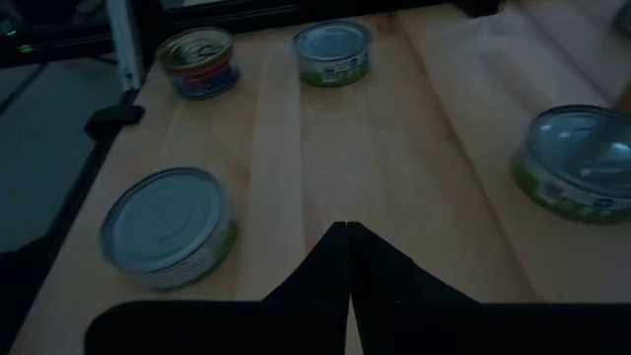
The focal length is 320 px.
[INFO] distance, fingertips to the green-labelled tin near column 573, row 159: 19 cm
